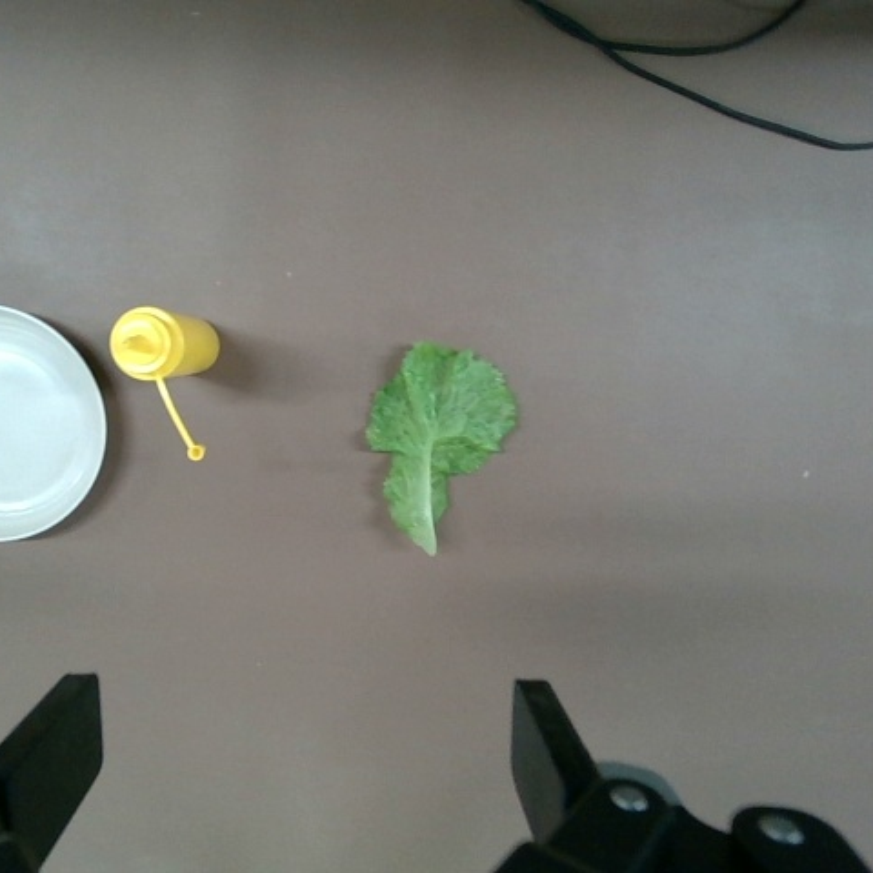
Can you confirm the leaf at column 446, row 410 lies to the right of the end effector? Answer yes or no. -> Yes
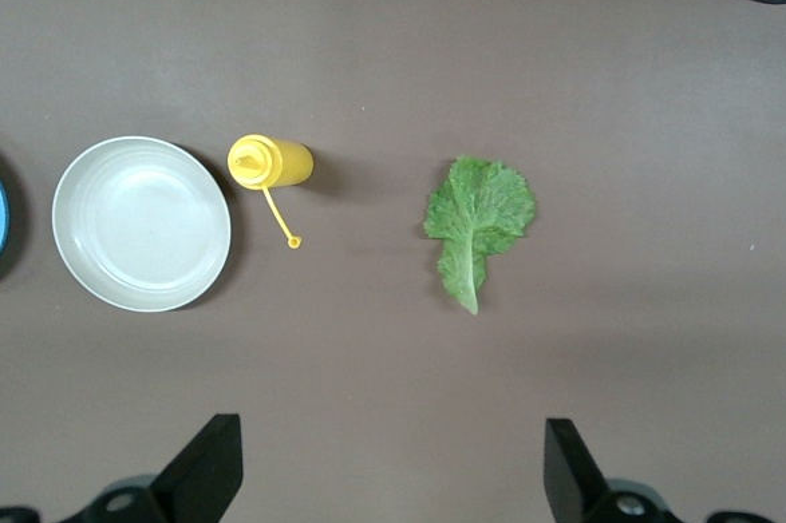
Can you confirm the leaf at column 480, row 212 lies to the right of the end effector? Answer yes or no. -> Yes
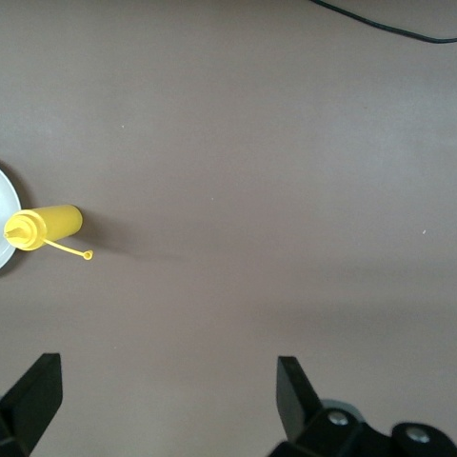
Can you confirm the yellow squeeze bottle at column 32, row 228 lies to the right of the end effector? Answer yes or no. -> No
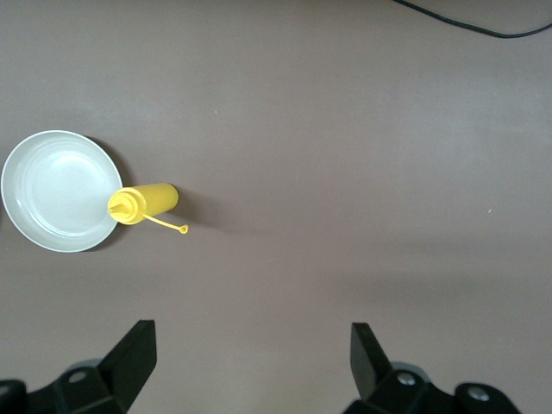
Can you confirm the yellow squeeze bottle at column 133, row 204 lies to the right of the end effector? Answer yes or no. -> No
